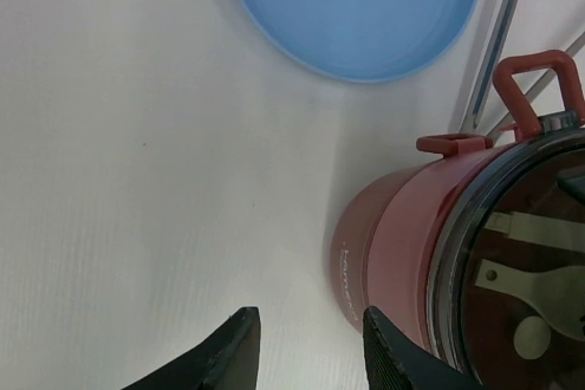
From the tips of the fingers, how far forward along the approach axis is the lid at (544, 260)? Round it. Answer in a sentence.
Along where the gripper points, the separation between its tips and the lid at (544, 260) is 5 cm.
Should the end effector go left or right so it's aligned with the lid at (544, 260)? Answer in a sentence.
To line up with the lid at (544, 260), the gripper must shift right.
